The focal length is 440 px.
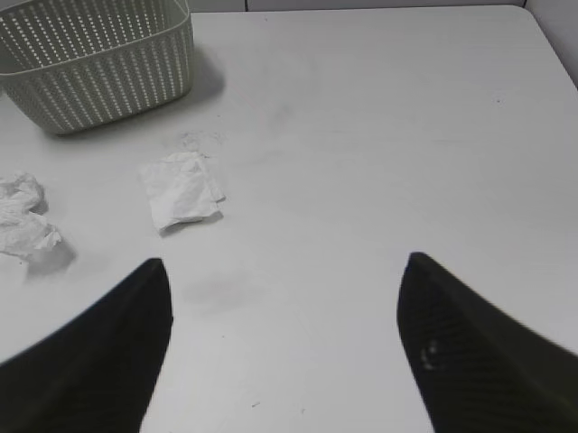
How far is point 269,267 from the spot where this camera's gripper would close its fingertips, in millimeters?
254

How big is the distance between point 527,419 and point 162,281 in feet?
0.274

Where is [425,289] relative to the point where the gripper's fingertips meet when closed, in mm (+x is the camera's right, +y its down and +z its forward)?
(32, -5, -20)

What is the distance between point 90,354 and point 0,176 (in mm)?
468

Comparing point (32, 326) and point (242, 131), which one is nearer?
point (32, 326)

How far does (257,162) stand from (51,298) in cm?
21.9

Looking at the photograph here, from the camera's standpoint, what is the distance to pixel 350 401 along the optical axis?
0.992 ft

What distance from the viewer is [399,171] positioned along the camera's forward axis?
432 millimetres

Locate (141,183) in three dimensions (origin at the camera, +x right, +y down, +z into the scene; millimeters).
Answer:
(-149, -16, 442)

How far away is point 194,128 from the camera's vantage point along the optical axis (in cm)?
48.9

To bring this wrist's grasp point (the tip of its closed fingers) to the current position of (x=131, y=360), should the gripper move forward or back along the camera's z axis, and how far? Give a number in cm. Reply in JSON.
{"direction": "back", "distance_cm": 2.7}

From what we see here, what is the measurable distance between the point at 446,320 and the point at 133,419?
0.228 ft

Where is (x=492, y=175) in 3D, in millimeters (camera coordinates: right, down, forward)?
(191, -23, 422)

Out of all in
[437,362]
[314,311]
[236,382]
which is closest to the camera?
[437,362]

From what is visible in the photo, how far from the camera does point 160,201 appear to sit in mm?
422

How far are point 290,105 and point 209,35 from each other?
0.612 ft

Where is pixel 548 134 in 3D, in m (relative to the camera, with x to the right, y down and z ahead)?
(0.260, -0.066, 0.451)

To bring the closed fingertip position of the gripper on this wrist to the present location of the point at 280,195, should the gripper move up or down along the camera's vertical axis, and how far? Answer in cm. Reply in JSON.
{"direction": "up", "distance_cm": 3.0}

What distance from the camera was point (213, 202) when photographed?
0.417m

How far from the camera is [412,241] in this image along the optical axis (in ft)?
1.248

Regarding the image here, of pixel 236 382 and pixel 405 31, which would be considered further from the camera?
pixel 405 31

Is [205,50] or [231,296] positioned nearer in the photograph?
[231,296]

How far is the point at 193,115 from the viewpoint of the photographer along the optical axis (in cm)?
50.3

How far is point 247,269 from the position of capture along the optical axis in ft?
1.222

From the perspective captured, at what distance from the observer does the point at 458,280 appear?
0.330 feet

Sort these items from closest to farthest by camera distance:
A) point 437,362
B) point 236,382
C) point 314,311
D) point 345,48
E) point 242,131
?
1. point 437,362
2. point 236,382
3. point 314,311
4. point 242,131
5. point 345,48
